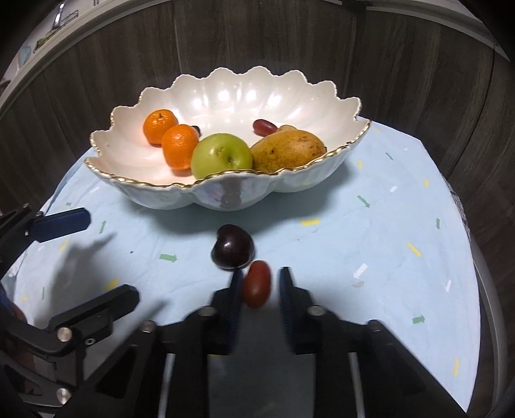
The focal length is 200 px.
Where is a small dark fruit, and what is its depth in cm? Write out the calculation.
Position in the image: (233, 250)
Edges: (228, 268), (239, 227)
Apparent size = sqrt((239 - 228)**2 + (268 - 227)**2) = 42 px
Real size ~ 2.7 cm
Depth = focal length * real size / apparent size = 200 * 2.7 / 42 = 12.9 cm
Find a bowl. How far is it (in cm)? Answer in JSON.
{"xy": [226, 100], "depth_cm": 25.5}
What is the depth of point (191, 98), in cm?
24.2
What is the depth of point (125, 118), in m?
0.176
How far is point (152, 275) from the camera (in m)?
0.123
